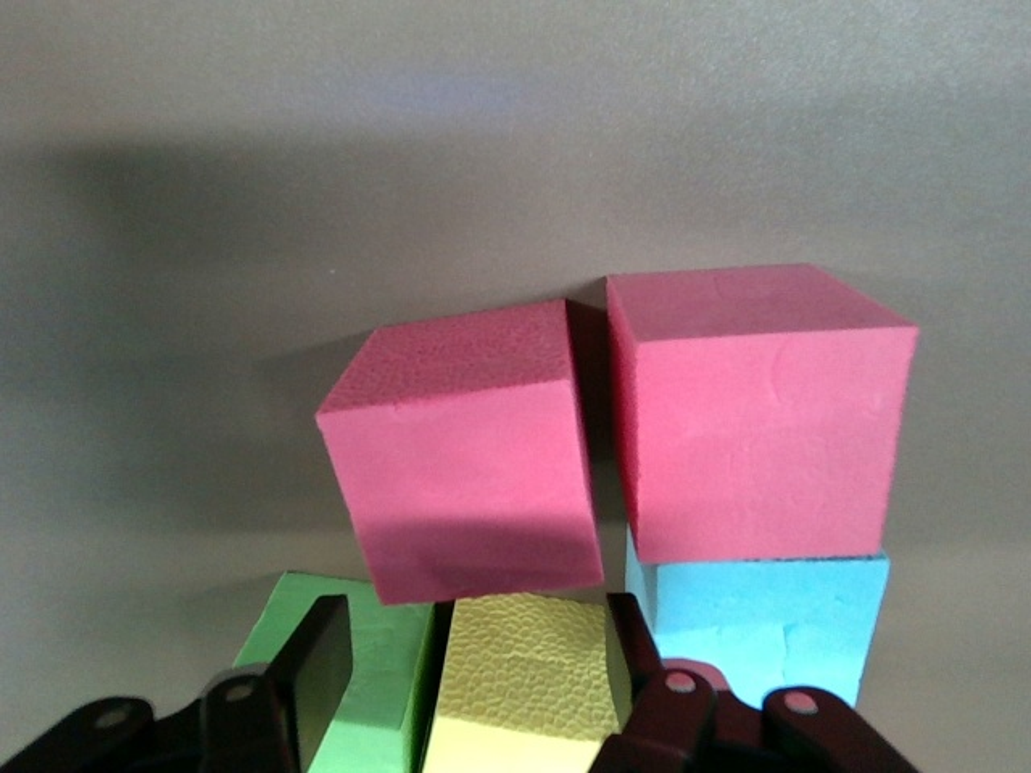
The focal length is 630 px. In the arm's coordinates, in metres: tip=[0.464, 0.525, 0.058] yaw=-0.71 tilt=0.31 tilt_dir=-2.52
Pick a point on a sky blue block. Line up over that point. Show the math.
Sky blue block: at (757, 619)
Where the gripper would land: (499, 487)
Gap right in the image ≈ 0.074 m
Gap up in the image ≈ -0.002 m
Image right, in the arm's axes = (cos(yaw), sin(yaw)) = (cos(-0.71), sin(-0.71)) = (0.758, -0.652)
Image up, in the arm's axes = (-sin(yaw), cos(yaw)) = (0.652, 0.758)
Move = gap right × image right + gap up × image up = 0.074 × (0.758, -0.652) + (-0.002) × (0.652, 0.758) = (0.055, -0.050) m
Goal = tip + move = (0.464, 0.525) + (0.055, -0.050) = (0.519, 0.475) m
Distance to move = √(0.055² + (-0.050)²) = 0.074 m
Lined up already (within 0.02 m)? 0.074 ≥ 0.02, so no
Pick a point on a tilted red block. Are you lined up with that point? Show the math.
Tilted red block: at (459, 467)
Where the gripper would land: (499, 487)
Gap right in the image ≈ -0.002 m
Gap up in the image ≈ 0.047 m
Image right, in the arm's axes = (cos(yaw), sin(yaw)) = (cos(-0.71), sin(-0.71)) = (0.758, -0.652)
Image up, in the arm's axes = (-sin(yaw), cos(yaw)) = (0.652, 0.758)
Move = gap right × image right + gap up × image up = -0.002 × (0.758, -0.652) + 0.047 × (0.652, 0.758) = (0.029, 0.037) m
Goal = tip + move = (0.464, 0.525) + (0.029, 0.037) = (0.493, 0.562) m
Distance to move = √(0.029² + 0.037²) = 0.047 m
Lined up (within 0.02 m)? 0.047 ≥ 0.02, so no
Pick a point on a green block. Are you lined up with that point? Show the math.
Green block: at (384, 664)
Where the gripper would land: (499, 487)
Gap right in the image ≈ -0.037 m
Gap up in the image ≈ -0.048 m
Image right, in the arm's axes = (cos(yaw), sin(yaw)) = (cos(-0.71), sin(-0.71)) = (0.758, -0.652)
Image up, in the arm's axes = (-sin(yaw), cos(yaw)) = (0.652, 0.758)
Move = gap right × image right + gap up × image up = -0.037 × (0.758, -0.652) + (-0.048) × (0.652, 0.758) = (-0.059, -0.012) m
Goal = tip + move = (0.464, 0.525) + (-0.059, -0.012) = (0.405, 0.513) m
Distance to move = √((-0.059)² + (-0.012)²) = 0.060 m
Lined up (within 0.02 m)? 0.060 ≥ 0.02, so no
